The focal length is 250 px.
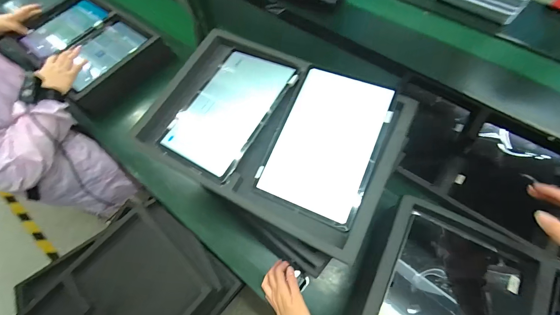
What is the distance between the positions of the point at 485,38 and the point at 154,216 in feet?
4.241

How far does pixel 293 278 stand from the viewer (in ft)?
1.511

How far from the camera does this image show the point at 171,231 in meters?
0.647

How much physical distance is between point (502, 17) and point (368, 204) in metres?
1.037

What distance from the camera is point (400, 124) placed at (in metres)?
0.421

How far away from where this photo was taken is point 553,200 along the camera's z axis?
316mm

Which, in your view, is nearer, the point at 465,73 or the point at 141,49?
the point at 141,49

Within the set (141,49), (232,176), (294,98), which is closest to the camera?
(232,176)

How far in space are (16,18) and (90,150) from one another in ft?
1.650

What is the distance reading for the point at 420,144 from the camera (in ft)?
2.238

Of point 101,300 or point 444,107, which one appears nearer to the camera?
point 101,300

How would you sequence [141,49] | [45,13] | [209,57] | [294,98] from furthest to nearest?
1. [45,13]
2. [141,49]
3. [209,57]
4. [294,98]

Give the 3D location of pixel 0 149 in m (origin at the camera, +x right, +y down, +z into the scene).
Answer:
(-0.611, -0.017, 0.556)

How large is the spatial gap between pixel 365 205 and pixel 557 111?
40.89 inches

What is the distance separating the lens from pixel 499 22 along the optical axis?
93.6 cm

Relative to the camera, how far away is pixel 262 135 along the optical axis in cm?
45.0

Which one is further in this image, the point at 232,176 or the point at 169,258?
the point at 169,258

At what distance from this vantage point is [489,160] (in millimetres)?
648

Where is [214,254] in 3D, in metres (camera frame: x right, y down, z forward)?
(-0.164, 0.242, 0.637)

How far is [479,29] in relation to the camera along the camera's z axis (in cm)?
96.8

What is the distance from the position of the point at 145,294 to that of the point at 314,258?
1.438 feet

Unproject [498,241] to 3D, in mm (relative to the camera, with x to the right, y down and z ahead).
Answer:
(338, 130, 394)

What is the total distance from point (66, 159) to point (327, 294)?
2.715 feet
